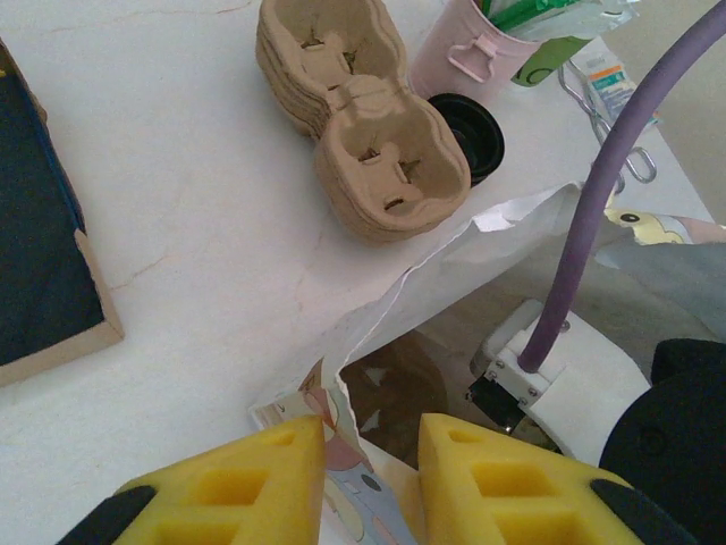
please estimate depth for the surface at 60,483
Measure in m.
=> 0.269
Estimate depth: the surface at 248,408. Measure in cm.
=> 31.7
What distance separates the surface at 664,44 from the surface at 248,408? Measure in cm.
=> 71.6
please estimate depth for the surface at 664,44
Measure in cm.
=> 61.7
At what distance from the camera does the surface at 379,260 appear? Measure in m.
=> 0.390
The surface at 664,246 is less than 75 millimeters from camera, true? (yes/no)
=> no
